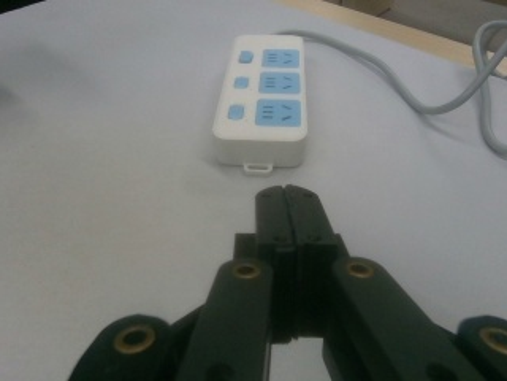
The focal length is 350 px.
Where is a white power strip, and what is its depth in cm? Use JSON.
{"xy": [259, 130], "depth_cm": 25.6}
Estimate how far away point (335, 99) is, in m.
0.330
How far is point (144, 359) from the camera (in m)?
0.052
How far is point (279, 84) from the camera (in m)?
0.293
